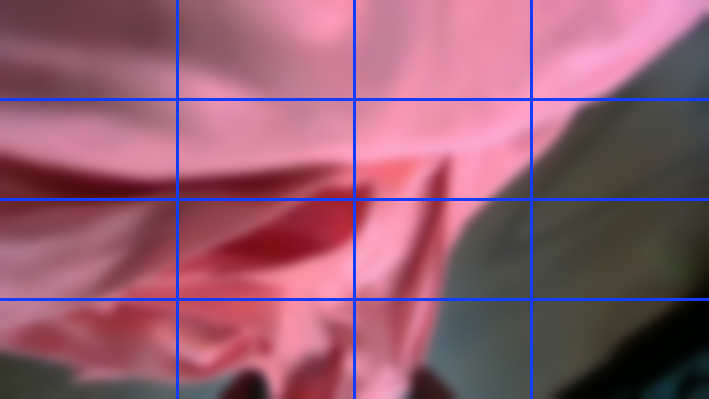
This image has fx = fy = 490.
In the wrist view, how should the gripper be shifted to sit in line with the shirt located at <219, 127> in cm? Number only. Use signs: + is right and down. (-3.1, -3.3)
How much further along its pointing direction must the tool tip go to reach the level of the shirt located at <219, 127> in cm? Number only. 6.9
